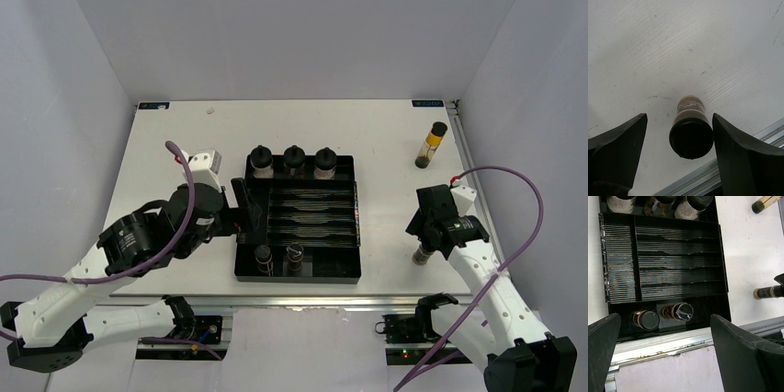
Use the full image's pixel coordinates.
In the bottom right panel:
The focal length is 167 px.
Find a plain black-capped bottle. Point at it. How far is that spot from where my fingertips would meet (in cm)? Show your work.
Where the fingertips would meet: pixel (664, 317), depth ~ 14.9 cm
Plain black-capped bottle: pixel (645, 319), depth ~ 32.7 cm
Forward = object depth - fingertip depth = 32.7 - 14.9 = 17.8 cm
Right of the fingertips ~ -4.4 cm
Down from the fingertips ~ 2.5 cm
Straight-line distance = sqrt(forward**2 + right**2 + down**2) = sqrt(17.8**2 + (-4.4)**2 + 2.5**2) = 18.5 cm
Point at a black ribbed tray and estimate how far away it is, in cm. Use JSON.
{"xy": [677, 263], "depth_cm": 47.4}
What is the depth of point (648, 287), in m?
0.440
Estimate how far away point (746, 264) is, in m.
0.578
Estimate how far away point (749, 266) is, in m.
0.582
